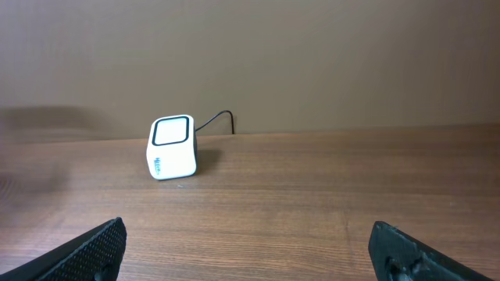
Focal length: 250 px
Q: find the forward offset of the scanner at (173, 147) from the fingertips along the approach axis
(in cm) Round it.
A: 35 cm
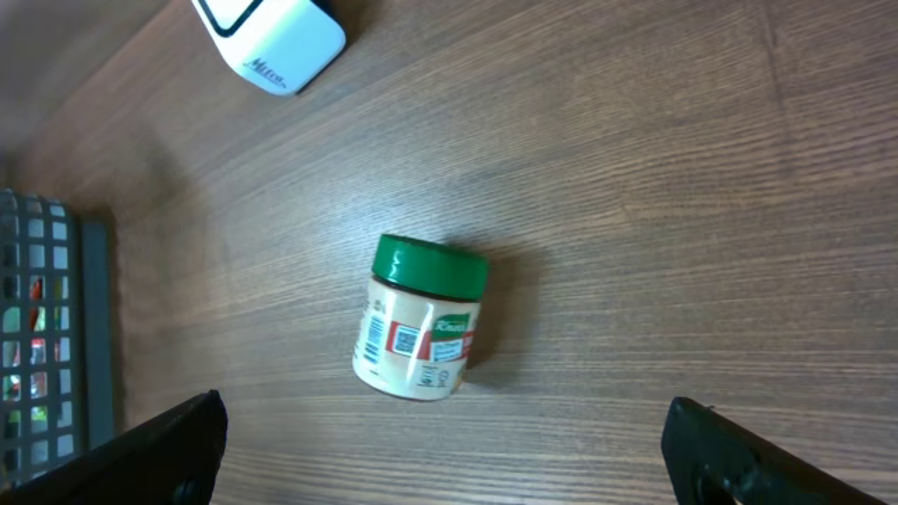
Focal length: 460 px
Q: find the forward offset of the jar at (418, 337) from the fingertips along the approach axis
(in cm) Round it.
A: 13 cm
